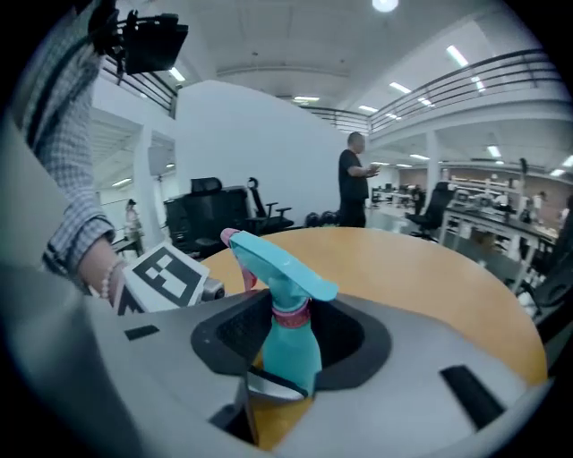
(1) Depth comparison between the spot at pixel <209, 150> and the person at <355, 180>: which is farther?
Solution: The spot at pixel <209, 150>
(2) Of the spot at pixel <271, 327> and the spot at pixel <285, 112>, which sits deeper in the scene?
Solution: The spot at pixel <285, 112>
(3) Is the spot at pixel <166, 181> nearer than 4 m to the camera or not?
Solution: Yes
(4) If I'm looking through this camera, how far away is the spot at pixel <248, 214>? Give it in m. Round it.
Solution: Roughly 2.2 m
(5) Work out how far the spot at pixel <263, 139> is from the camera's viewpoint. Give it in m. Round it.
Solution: Roughly 2.4 m
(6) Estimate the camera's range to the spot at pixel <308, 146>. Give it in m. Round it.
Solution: Roughly 2.6 m
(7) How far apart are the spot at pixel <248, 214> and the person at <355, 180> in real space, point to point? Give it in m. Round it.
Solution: Roughly 1.7 m
